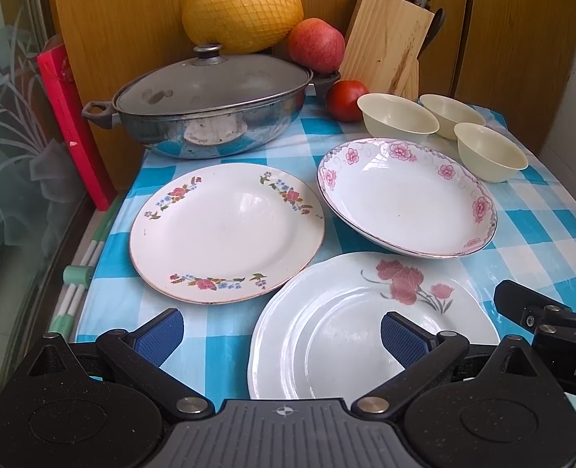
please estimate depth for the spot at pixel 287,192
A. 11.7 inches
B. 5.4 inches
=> A.
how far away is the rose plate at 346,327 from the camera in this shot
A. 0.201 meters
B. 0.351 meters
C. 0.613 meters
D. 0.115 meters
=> A.
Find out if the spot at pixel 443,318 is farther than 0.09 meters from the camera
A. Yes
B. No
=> A.
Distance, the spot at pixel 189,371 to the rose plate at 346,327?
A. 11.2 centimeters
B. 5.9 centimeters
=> A.
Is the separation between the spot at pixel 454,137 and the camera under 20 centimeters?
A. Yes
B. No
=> B.
